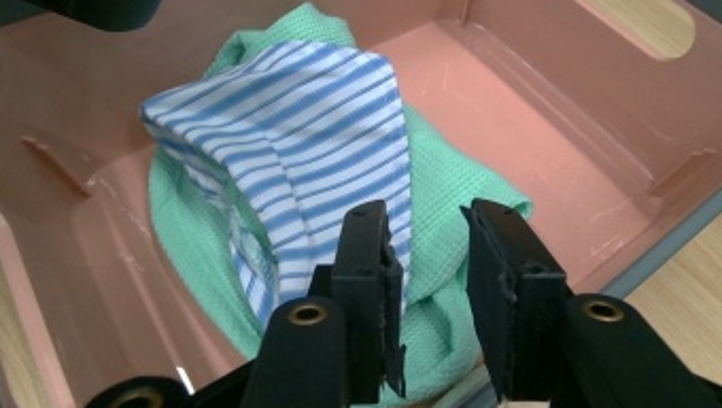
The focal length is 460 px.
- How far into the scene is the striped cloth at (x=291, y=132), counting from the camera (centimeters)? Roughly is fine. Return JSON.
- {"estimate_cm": 20}
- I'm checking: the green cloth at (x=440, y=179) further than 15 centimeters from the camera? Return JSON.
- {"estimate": true}
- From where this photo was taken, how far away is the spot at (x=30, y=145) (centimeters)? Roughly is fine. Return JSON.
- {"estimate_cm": 19}
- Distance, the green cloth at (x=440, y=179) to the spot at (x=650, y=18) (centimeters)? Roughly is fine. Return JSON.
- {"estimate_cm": 22}
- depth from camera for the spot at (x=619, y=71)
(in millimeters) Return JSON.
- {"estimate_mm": 219}
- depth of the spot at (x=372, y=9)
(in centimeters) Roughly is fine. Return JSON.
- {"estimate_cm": 26}
